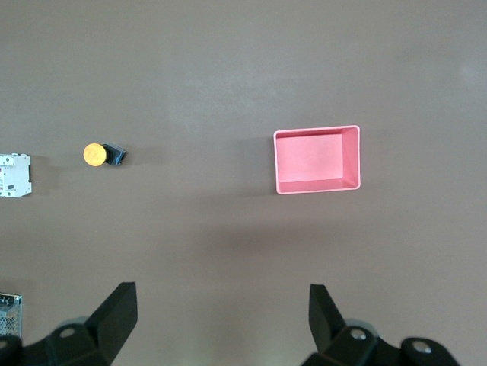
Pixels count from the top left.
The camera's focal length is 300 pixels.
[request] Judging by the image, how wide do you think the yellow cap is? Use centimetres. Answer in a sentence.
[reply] To grasp the yellow cap, the gripper must open about 3.9 cm.
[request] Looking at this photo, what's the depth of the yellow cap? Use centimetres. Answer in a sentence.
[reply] The distance from the camera to the yellow cap comes out to 49.5 cm.
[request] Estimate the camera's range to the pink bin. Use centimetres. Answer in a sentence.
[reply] The distance between the lens and the pink bin is 56.7 cm.
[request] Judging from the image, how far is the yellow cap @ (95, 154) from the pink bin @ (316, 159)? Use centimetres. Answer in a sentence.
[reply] A straight line from the yellow cap @ (95, 154) to the pink bin @ (316, 159) would be 39.7 cm long.
